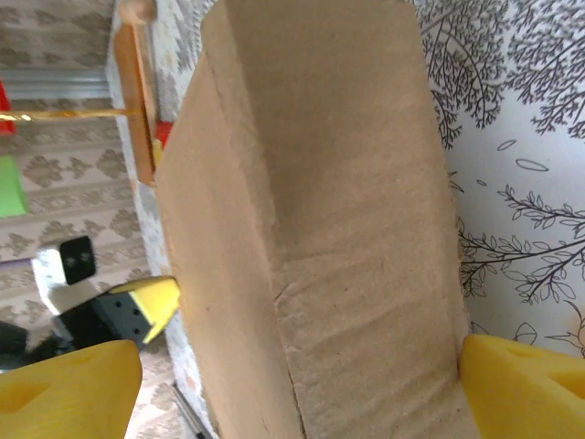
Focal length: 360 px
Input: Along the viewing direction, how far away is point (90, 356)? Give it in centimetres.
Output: 8.1 centimeters
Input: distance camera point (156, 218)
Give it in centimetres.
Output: 60.3 centimeters
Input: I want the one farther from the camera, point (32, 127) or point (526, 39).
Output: Point (32, 127)
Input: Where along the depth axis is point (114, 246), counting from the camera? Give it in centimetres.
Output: 80.5 centimeters
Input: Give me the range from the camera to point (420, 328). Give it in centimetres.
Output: 8.9 centimeters
